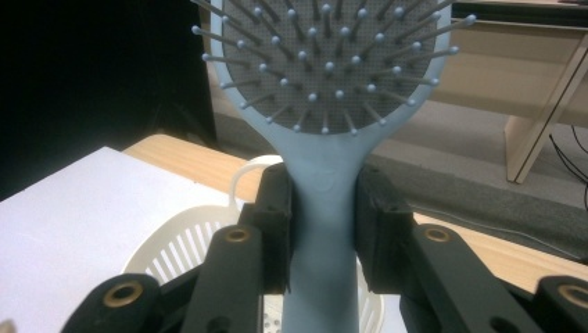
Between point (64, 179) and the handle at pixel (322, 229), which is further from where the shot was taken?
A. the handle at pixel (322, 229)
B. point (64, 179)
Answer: B.
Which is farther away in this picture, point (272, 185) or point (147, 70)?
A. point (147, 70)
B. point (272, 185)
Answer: A.
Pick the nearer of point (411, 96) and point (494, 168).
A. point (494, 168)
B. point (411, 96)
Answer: B.
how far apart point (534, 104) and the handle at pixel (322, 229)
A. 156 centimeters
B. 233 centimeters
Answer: A.
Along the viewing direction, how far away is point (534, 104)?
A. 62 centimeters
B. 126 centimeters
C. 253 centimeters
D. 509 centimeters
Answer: B.
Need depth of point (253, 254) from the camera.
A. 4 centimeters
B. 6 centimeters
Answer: B.
